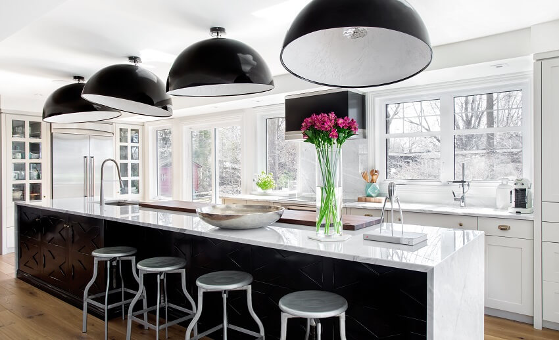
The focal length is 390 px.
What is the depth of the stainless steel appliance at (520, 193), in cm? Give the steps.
Edge pixels: (521, 178), (521, 213)
Actual size ≈ 29.9 cm
Size in pixels = 213 - 178 = 35 px
Depth = focal length · actual size / size in pixels = 390 · 29.9 / 35 = 333.2 cm
